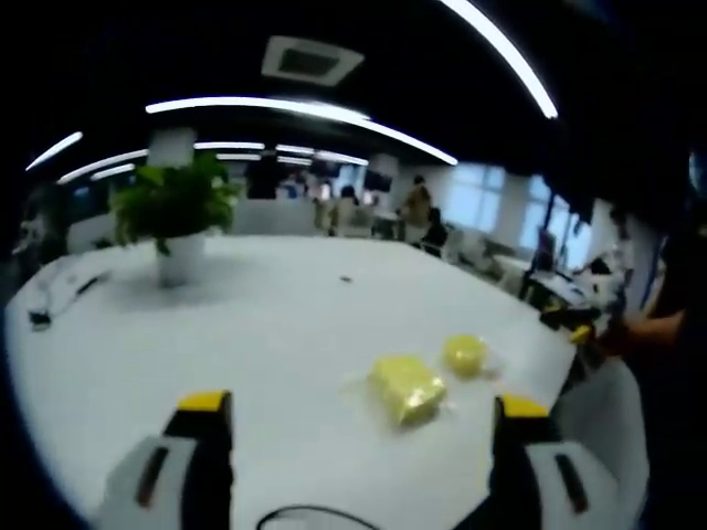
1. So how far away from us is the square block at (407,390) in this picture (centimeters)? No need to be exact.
Approximately 26 cm
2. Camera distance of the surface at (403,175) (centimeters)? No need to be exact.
Approximately 574 cm
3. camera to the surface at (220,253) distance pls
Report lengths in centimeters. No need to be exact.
Approximately 68 cm
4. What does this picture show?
A blurry wide-angle view of a white table in an office, with two yellow items in clear wrapping, a potted plant, and people in the background.
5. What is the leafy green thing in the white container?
A potted plant.
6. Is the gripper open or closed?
Open.
